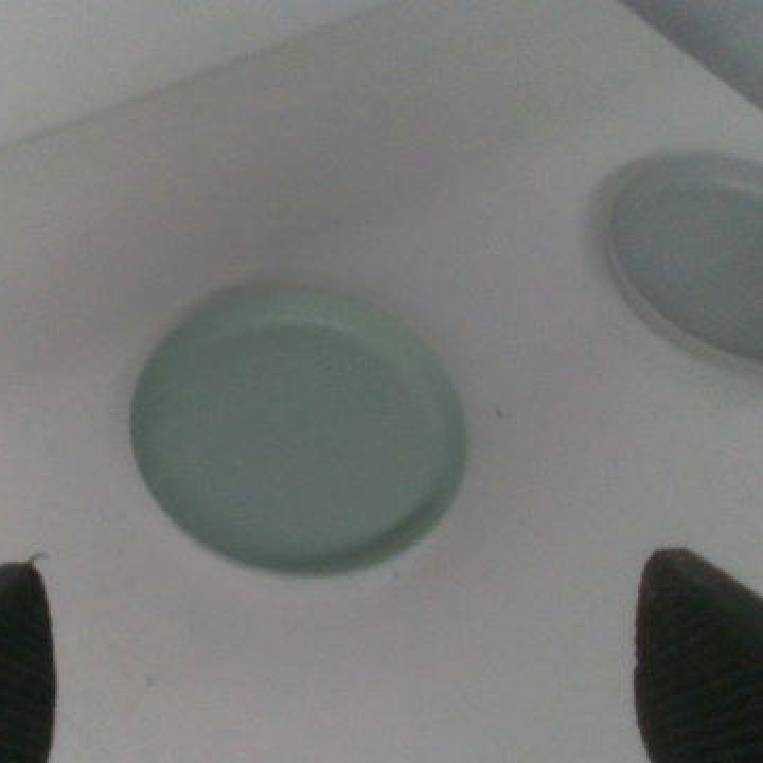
Range to the mint bowl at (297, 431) in cm? Roughly is fine. Leave out the unit.

54

left or right for the mint bowl

left

